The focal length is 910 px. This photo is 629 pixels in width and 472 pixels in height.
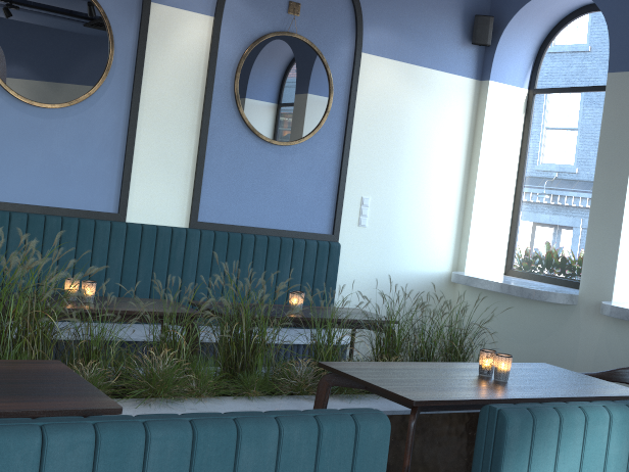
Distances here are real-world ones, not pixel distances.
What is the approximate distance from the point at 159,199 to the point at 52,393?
3.63m

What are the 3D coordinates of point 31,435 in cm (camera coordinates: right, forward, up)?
(-56, 182, -40)

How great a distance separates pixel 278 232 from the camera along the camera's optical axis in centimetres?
696

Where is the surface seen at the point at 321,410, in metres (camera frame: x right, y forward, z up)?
(0.02, 2.28, -0.44)

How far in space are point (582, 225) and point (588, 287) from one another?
890 mm

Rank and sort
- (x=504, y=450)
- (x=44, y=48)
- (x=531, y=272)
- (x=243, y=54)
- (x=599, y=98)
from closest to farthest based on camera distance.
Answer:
(x=504, y=450) < (x=44, y=48) < (x=243, y=54) < (x=599, y=98) < (x=531, y=272)

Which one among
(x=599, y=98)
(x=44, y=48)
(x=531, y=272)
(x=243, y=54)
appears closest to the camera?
(x=44, y=48)

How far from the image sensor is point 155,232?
638cm

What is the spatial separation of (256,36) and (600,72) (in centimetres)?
288

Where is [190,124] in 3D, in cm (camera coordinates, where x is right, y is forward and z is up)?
(-89, 652, 80)

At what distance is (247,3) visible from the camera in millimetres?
6654

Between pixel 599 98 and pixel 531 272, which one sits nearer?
pixel 599 98

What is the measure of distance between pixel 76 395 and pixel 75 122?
138 inches

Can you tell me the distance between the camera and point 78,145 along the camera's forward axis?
6105 millimetres

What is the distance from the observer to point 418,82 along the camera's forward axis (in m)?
7.55

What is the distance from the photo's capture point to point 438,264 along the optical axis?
7860 millimetres

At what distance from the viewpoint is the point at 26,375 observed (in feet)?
10.2

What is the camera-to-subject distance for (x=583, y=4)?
7.56m

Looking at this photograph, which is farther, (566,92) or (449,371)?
(566,92)

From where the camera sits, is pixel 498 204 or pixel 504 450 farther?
pixel 498 204

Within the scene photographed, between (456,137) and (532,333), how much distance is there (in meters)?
1.83

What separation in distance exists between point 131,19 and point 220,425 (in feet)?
15.4

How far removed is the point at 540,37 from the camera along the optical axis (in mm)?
7919
